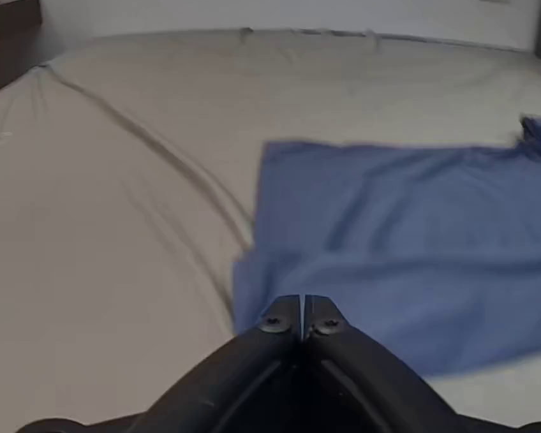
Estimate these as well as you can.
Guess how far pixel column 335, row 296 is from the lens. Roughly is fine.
0.33 m, roughly.
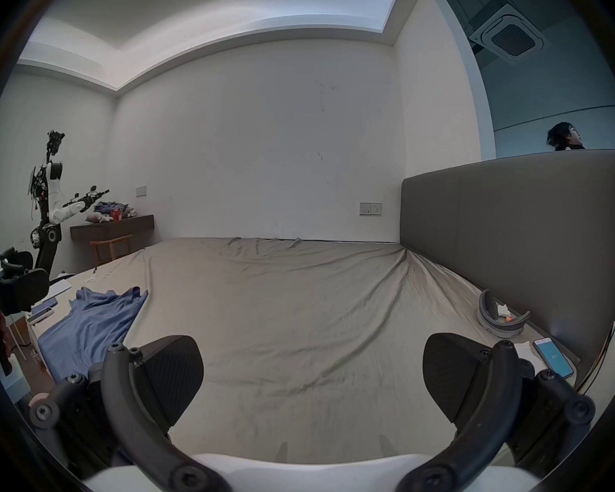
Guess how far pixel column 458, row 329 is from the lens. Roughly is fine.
0.39 m, roughly.
